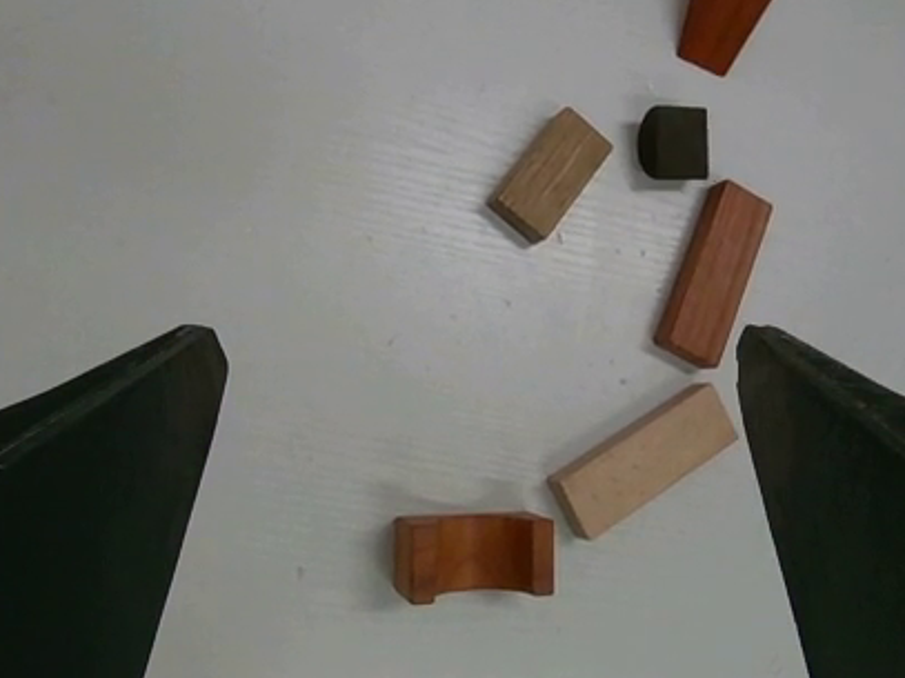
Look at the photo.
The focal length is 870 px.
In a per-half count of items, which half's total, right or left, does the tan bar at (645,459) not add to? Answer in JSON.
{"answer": "left"}
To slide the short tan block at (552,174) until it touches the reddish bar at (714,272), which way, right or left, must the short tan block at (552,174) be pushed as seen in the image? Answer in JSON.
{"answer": "right"}
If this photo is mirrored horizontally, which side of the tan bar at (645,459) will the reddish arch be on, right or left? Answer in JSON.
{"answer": "right"}
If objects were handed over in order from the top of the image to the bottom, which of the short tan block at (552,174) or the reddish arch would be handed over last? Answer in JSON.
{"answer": "the reddish arch"}
